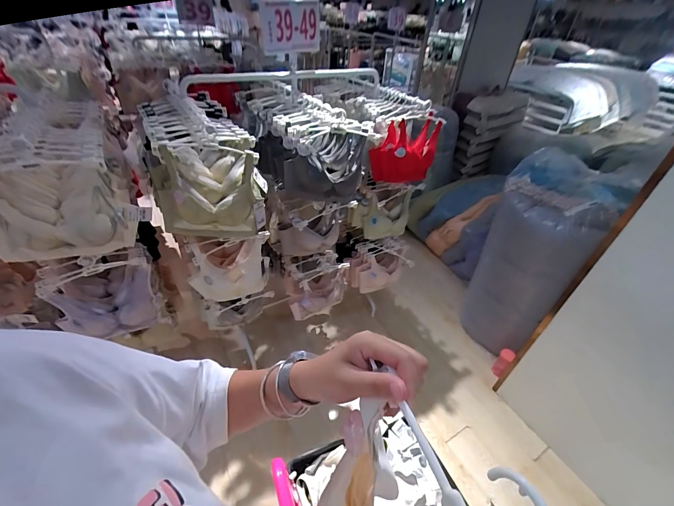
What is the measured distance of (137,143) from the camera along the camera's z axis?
1.999m

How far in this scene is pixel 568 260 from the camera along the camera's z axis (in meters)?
1.347

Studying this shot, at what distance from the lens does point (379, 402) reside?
0.262m

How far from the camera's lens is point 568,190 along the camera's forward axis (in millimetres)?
1391

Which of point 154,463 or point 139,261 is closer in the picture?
point 154,463

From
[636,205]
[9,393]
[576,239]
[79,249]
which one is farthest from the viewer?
[576,239]

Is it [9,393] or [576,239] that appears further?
[576,239]

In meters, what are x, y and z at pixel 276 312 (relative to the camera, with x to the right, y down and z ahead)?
(-0.381, 0.377, 1.955)

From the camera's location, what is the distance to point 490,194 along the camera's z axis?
2193 mm

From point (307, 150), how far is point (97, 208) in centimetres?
61.1

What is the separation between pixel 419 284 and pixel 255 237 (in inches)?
52.62

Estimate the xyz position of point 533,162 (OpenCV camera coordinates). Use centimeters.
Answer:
(96.9, -44.5, 152.7)

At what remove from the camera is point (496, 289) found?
1.633 meters

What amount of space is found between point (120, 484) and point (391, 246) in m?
1.424

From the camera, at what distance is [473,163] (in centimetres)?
265.2

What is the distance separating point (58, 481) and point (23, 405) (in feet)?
0.163

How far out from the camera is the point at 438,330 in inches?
73.38

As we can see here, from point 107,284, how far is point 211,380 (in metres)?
0.873

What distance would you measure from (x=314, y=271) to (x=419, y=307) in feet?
3.050

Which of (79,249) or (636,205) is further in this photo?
(636,205)

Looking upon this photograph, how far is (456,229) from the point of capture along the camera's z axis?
215.1 centimetres

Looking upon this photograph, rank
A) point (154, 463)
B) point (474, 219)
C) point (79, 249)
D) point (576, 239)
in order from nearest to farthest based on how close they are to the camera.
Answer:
point (154, 463) < point (79, 249) < point (576, 239) < point (474, 219)

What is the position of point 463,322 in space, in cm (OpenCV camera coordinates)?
(74.8, 41.3, 183.5)
